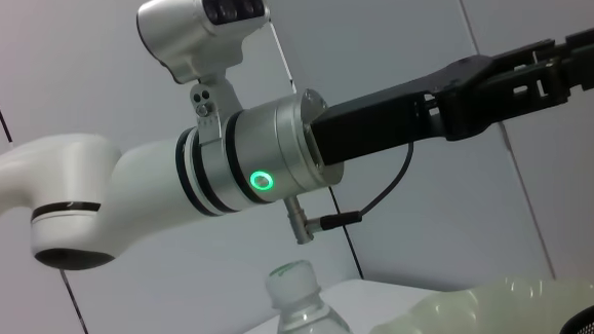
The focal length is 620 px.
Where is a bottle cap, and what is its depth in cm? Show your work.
Pixel: (290, 283)
Edge pixels: (267, 292), (314, 274)
Size in pixels = √((314 - 267)² + (292 - 274)²) = 50 px
Physical size ≈ 3.1 cm
Distance from the camera = focal length · physical size / size in pixels = 620 · 3.1 / 50 = 38.4 cm
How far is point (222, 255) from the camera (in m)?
0.91
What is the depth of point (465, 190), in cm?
69.6
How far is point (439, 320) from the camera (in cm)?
58.7
